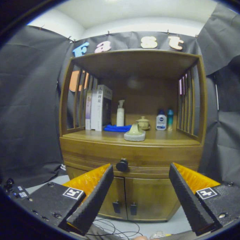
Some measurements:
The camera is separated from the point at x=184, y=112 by 552 millimeters.
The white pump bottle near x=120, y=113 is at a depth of 705 millimeters.
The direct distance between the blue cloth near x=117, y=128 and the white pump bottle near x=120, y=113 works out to 121 millimeters.
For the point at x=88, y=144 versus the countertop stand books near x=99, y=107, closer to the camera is the point at x=88, y=144.
